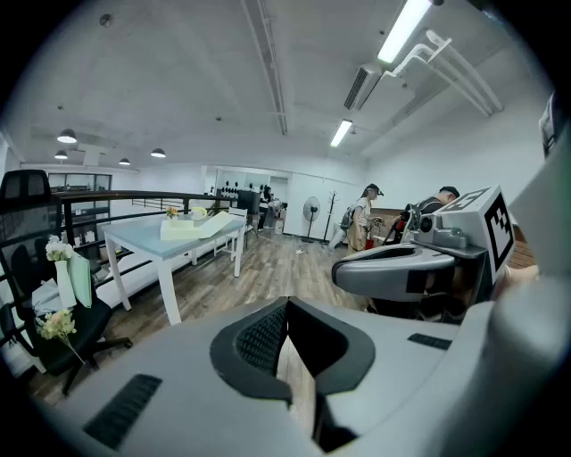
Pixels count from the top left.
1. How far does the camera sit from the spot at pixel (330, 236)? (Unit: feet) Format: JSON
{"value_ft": 14.4}
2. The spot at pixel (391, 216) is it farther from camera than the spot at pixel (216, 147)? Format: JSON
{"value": false}
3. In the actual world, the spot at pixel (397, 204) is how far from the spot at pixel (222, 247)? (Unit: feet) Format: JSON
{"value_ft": 12.9}
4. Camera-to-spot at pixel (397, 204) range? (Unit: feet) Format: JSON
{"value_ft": 8.4}
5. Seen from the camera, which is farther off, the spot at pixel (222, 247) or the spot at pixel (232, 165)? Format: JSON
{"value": "spot at pixel (232, 165)"}
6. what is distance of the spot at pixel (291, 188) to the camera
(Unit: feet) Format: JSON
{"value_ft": 14.2}
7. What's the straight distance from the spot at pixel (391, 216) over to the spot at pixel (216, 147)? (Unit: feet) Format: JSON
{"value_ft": 19.4}
